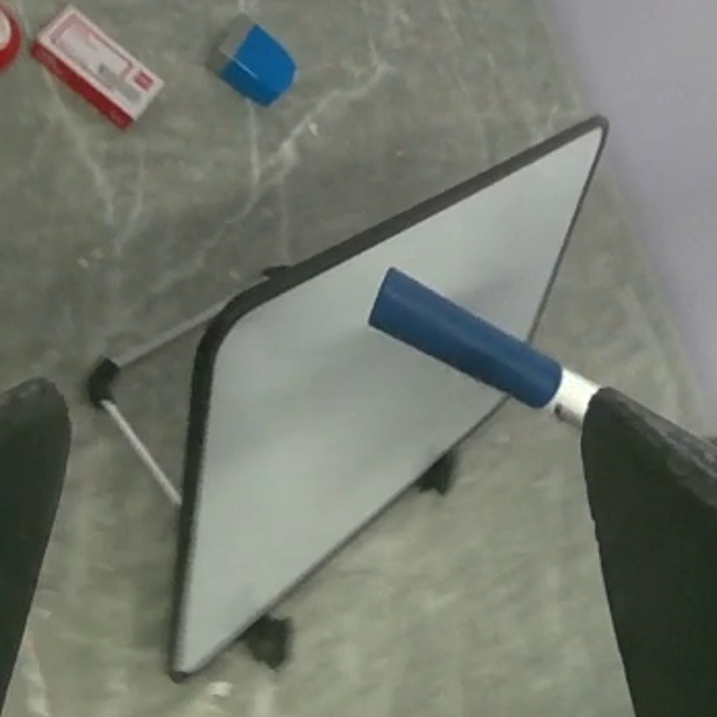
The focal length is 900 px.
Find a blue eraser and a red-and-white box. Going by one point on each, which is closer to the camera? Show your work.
Blue eraser: at (248, 60), depth ≈ 57.4 cm
Red-and-white box: at (79, 50), depth ≈ 50.4 cm
Depths: 50.4 < 57.4
Closer: red-and-white box
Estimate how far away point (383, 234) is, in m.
0.34
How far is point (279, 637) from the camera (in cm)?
42.9
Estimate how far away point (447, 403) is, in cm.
49.9
